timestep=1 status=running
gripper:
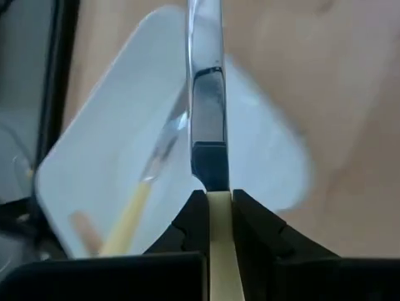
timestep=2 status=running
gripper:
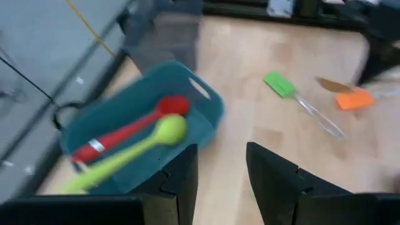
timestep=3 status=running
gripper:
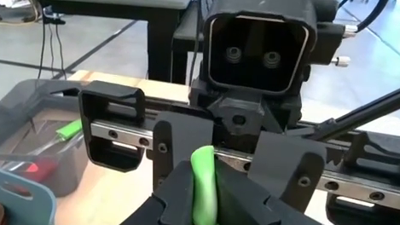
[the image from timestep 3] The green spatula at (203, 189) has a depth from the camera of 0.088 m.
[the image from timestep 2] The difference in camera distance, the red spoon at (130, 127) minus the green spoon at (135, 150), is 0.046 m.
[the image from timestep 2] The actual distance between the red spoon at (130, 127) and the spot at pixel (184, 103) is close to 0.099 m.
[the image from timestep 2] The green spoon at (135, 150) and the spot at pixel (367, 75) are 0.352 m apart.
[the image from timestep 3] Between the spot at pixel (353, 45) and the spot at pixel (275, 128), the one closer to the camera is the spot at pixel (275, 128).
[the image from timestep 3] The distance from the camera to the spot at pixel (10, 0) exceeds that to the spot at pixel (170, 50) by 3.098 m.
